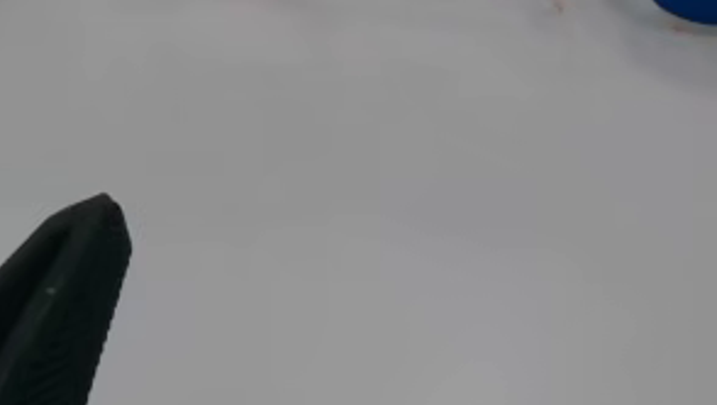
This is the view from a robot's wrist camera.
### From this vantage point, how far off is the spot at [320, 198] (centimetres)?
34.6

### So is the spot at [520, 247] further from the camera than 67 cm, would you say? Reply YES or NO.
NO.

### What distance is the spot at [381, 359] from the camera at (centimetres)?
28.1

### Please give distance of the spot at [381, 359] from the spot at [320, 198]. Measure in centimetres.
9.0

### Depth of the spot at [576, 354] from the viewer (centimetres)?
29.0

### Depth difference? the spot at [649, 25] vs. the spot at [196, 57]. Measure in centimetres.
7.0

